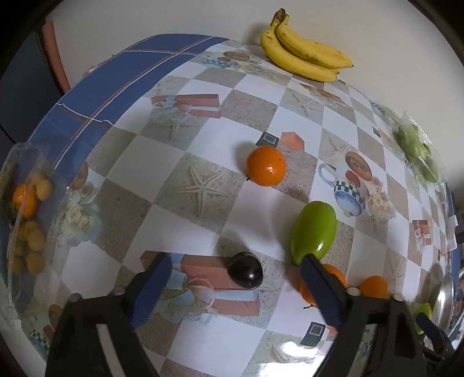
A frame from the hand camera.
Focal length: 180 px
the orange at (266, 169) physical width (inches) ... 1.4
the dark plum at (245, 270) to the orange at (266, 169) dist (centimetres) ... 8.1
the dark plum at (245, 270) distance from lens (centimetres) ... 11.4
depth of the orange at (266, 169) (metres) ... 0.142
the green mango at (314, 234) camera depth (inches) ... 4.9
